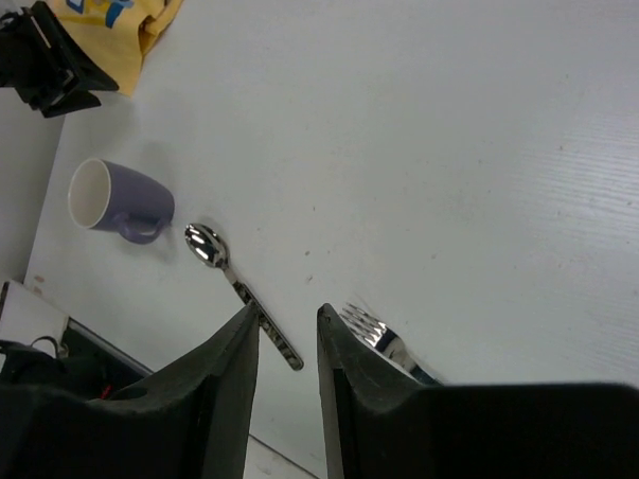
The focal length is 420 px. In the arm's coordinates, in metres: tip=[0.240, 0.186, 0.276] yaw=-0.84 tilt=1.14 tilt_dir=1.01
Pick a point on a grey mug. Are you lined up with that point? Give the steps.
Grey mug: at (112, 198)
Going straight down, the gripper lands at: (447, 323)
Error right in the picture ~ -0.318 m
Error up in the picture ~ 0.138 m
Picture right, in the arm's axes = (cos(yaw), sin(yaw)) = (cos(-0.84), sin(-0.84)) = (0.667, -0.745)
Picture up, in the arm's axes = (-sin(yaw), cos(yaw)) = (0.745, 0.667)
Move = error right * picture right + error up * picture up = -0.318 * (0.667, -0.745) + 0.138 * (0.745, 0.667) = (-0.109, 0.329) m
Goal = tip + move = (0.240, 0.186) + (-0.109, 0.329) = (0.131, 0.515) m
Distance to move = sqrt((-0.109)**2 + 0.329**2) = 0.347 m
Lined up (within 0.02 m)? 0.347 >= 0.02, so no
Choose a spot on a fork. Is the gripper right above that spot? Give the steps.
Fork: at (361, 323)
Going straight down, the gripper lands at: (447, 323)
Error right in the picture ~ -0.079 m
Error up in the picture ~ 0.001 m
Picture right, in the arm's axes = (cos(yaw), sin(yaw)) = (cos(-0.84), sin(-0.84)) = (0.667, -0.745)
Picture up, in the arm's axes = (-sin(yaw), cos(yaw)) = (0.745, 0.667)
Move = error right * picture right + error up * picture up = -0.079 * (0.667, -0.745) + 0.001 * (0.745, 0.667) = (-0.052, 0.060) m
Goal = tip + move = (0.240, 0.186) + (-0.052, 0.060) = (0.188, 0.246) m
Distance to move = sqrt((-0.052)**2 + 0.060**2) = 0.079 m
Lined up (within 0.02 m)? 0.079 >= 0.02, so no
